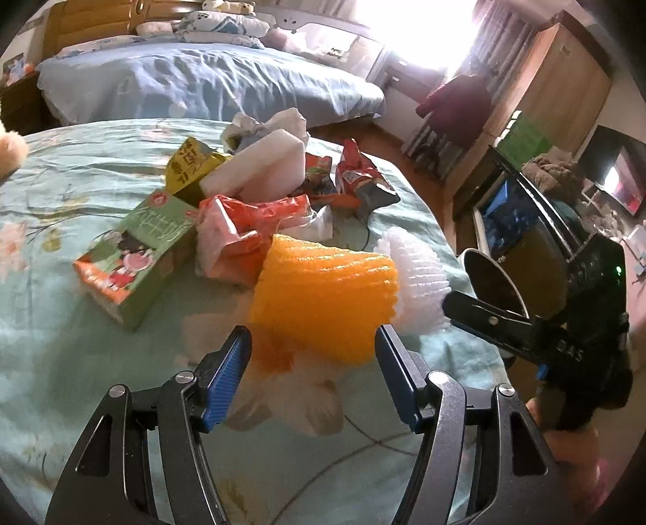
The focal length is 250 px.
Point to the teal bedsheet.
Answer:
(61,323)

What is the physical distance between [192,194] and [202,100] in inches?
13.84

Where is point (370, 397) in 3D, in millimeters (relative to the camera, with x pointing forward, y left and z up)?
(144, -39, -86)

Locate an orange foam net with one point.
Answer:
(323, 299)

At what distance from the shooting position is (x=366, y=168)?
0.249 meters

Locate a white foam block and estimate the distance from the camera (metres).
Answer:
[259, 170], 0.164 metres

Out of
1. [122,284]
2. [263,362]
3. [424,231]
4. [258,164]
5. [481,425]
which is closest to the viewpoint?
[481,425]

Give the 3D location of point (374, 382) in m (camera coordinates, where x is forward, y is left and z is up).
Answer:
(0.152, -0.043, -0.078)

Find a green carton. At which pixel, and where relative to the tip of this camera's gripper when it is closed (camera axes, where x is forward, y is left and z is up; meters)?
(133,250), offset (-0.013, 0.102, 0.043)

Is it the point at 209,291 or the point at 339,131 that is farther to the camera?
the point at 339,131

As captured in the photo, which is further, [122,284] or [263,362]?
[263,362]

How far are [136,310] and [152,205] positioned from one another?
7.1cm

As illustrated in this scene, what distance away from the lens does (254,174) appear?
162 mm

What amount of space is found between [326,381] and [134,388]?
0.114m

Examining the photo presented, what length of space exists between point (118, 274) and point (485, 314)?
214 millimetres

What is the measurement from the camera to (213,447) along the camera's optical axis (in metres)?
0.096

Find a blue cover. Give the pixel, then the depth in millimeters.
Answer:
[202, 85], 353 millimeters

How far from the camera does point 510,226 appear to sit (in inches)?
28.83

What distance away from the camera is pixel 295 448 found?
111 millimetres

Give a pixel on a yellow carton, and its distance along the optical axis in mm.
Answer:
(190, 166), 161 mm

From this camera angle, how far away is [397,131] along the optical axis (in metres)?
2.279

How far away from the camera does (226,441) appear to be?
101 mm

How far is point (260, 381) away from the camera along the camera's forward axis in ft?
0.424
